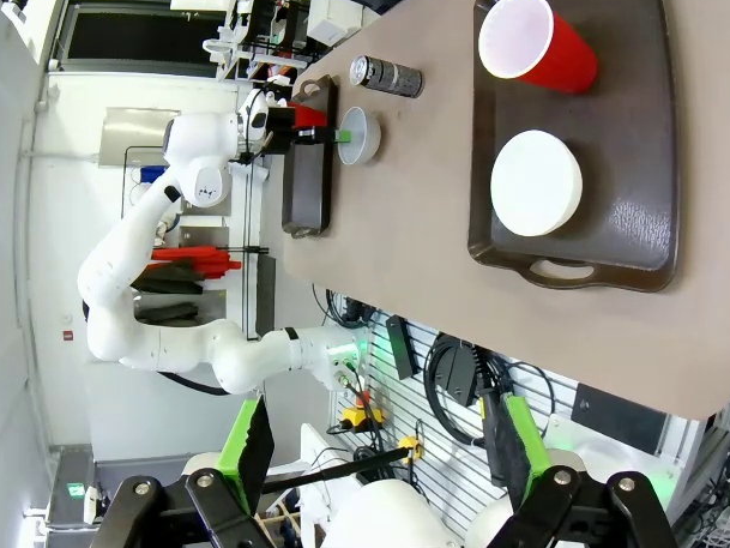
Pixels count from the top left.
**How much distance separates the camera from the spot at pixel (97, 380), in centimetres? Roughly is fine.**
362 centimetres, roughly.

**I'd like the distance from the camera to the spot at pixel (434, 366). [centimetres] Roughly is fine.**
That's 87 centimetres.

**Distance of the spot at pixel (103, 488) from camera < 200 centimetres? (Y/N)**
N.

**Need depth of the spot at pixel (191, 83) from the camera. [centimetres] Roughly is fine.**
Close to 376 centimetres.

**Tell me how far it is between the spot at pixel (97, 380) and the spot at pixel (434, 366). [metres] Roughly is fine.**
Looks like 3.99 metres.

